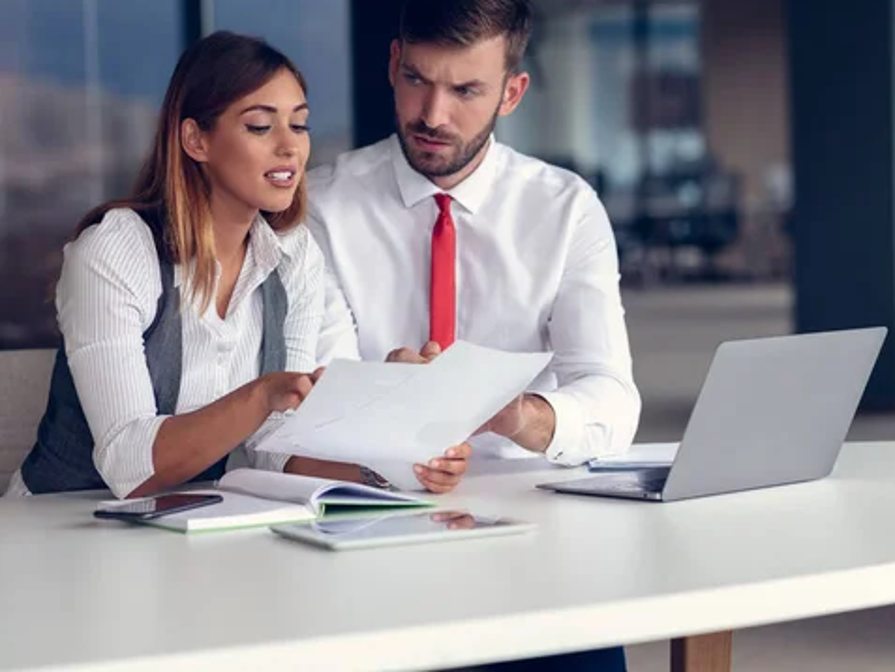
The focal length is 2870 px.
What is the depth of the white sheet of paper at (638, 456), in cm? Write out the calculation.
Opposite edges: (590, 460), (676, 455)
Real size ~ 9.5 cm
Size in pixels = sqrt((676 - 590)**2 + (460 - 455)**2) = 86 px
Depth = focal length * real size / size in pixels = 2870 * 9.5 / 86 = 317.0 cm
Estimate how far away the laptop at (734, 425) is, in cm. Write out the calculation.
Opposite edges: (541, 487), (885, 331)
Real size ~ 37.9 cm
Size in pixels = sqrt((885 - 541)**2 + (487 - 331)**2) = 378 px
Depth = focal length * real size / size in pixels = 2870 * 37.9 / 378 = 287.8 cm
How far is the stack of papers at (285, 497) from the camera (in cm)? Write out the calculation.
Opposite edges: (103, 518), (397, 490)
Real size ~ 29.1 cm
Size in pixels = sqrt((397 - 103)**2 + (518 - 490)**2) = 295 px
Depth = focal length * real size / size in pixels = 2870 * 29.1 / 295 = 283.1 cm
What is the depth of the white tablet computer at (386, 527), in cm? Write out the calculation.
Opposite edges: (283, 537), (509, 519)
Real size ~ 21.2 cm
Size in pixels = sqrt((509 - 283)**2 + (537 - 519)**2) = 227 px
Depth = focal length * real size / size in pixels = 2870 * 21.2 / 227 = 268.0 cm
